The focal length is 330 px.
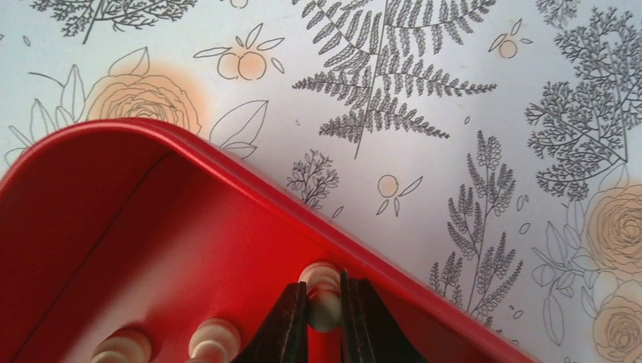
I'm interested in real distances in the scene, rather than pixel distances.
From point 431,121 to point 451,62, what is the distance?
0.97 inches

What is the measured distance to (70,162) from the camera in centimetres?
6.6

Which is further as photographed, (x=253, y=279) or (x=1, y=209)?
(x=253, y=279)

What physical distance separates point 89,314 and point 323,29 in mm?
130

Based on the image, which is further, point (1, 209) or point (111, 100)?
point (111, 100)

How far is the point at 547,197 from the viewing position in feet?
0.42

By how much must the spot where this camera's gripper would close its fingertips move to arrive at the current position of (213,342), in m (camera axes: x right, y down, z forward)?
(-0.037, 0.017, 0.008)

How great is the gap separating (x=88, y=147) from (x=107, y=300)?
6.7 centimetres

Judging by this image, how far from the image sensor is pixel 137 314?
0.11 m

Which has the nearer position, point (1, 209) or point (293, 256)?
point (1, 209)

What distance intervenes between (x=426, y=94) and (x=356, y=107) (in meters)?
0.03

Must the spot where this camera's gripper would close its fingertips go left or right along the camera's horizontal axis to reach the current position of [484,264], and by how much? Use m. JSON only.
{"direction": "right", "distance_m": 0.062}

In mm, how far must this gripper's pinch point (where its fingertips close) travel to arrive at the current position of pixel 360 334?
34

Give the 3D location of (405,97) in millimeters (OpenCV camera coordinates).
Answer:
(32, -33, 124)

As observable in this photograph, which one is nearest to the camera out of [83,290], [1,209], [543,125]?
[1,209]

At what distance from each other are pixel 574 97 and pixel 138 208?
0.563ft

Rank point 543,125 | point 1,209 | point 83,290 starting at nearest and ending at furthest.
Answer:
point 1,209 → point 83,290 → point 543,125

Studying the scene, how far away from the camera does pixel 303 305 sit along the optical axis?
7.6cm

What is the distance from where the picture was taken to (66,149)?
61mm

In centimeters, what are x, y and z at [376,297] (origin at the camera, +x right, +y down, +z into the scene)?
(1.3, 2.8, 8.0)

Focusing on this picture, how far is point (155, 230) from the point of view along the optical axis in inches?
4.35

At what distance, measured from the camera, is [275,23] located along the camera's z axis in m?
0.12

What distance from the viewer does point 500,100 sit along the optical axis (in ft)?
0.42

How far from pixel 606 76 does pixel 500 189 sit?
6.5 centimetres

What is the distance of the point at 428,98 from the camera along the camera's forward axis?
12.5 cm

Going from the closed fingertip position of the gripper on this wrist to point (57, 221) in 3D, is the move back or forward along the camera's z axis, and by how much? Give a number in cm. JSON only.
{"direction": "back", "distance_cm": 1.8}

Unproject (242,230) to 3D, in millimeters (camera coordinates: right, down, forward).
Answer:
(-28, 16, 113)
